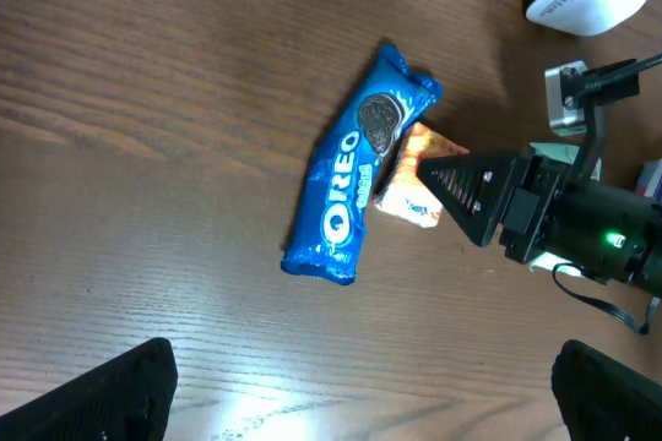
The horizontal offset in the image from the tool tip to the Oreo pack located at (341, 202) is 0.016 m to the left.
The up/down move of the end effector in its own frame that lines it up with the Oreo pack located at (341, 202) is 0.047 m down.
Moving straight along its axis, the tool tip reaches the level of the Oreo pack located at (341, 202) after 0.203 m.
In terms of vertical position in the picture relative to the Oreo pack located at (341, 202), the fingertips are further down.
